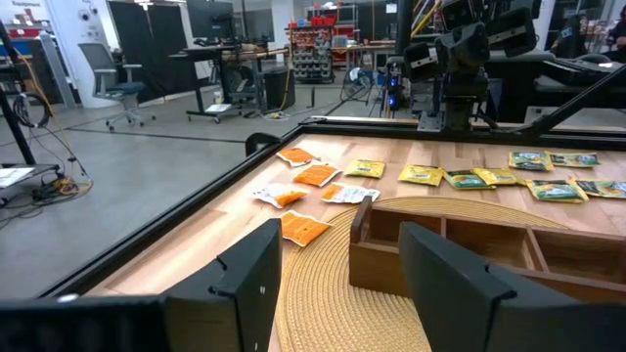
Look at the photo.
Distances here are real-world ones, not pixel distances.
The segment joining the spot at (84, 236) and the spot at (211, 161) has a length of 4 feet.
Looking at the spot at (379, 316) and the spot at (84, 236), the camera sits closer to the spot at (379, 316).
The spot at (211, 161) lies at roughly 9 feet from the camera.
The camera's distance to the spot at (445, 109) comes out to 2 feet.
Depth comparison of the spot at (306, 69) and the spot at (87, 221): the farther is the spot at (306, 69).
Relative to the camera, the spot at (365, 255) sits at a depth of 1 foot.
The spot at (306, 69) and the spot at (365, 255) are 15 feet apart.
